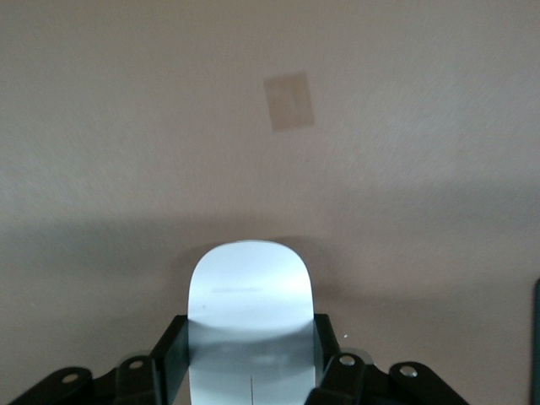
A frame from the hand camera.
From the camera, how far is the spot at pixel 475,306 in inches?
6.8
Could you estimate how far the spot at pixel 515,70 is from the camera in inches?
6.5
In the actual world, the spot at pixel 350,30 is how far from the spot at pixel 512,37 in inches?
3.2
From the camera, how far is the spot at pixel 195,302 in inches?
6.0
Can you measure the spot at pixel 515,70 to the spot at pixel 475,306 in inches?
4.9
